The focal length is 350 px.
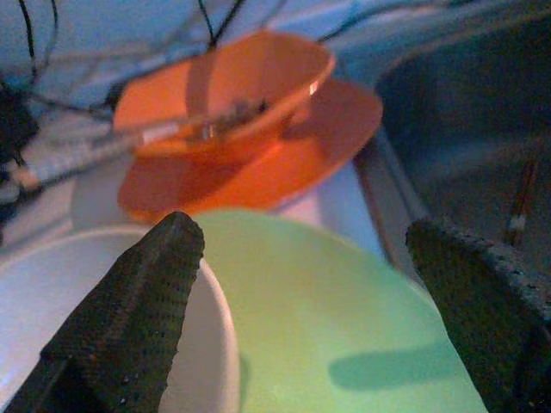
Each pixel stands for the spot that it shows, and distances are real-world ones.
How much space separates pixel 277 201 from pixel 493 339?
19.9 centimetres

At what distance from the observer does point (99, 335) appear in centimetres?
6.0

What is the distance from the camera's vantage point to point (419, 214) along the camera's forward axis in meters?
0.226

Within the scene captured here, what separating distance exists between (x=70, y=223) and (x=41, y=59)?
0.939ft

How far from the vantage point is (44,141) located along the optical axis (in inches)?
19.25

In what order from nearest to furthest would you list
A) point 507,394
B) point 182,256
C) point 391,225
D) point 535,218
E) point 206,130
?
point 507,394 < point 182,256 < point 391,225 < point 206,130 < point 535,218

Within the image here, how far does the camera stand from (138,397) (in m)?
0.064

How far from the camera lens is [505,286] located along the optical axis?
6.4cm

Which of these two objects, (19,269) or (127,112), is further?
(127,112)

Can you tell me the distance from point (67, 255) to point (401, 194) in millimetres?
204

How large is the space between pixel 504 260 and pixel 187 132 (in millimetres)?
257

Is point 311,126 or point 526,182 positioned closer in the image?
point 311,126

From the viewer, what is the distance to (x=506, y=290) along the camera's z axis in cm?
6.3

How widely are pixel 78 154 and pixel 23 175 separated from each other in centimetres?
3.8

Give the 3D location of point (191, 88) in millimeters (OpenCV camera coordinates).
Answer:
(-87, -123, 359)

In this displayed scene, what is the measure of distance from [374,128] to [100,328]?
246 mm

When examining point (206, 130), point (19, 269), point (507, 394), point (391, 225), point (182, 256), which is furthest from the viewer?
point (206, 130)

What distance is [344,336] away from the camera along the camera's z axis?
16.9cm

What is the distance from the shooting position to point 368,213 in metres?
0.237

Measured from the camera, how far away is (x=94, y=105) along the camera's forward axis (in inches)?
19.88

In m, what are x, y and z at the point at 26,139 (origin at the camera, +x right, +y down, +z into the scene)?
(-0.343, -0.094, 0.479)

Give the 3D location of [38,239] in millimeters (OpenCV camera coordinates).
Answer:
(-219, 29, 322)

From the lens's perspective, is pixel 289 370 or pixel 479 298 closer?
pixel 479 298
